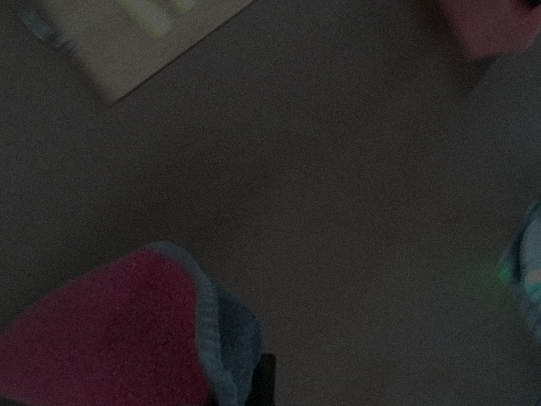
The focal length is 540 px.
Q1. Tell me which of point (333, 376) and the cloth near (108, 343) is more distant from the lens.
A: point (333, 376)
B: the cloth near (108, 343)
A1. A

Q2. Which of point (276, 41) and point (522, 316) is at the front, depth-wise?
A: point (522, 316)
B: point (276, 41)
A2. B

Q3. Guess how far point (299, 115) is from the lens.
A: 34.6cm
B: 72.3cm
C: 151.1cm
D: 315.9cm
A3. B

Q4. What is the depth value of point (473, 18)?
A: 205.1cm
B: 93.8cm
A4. B

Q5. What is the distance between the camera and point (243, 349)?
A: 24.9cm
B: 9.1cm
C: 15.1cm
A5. C

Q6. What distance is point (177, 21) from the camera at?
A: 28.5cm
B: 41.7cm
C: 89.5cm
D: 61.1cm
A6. D

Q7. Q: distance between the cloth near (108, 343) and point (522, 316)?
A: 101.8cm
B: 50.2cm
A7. A

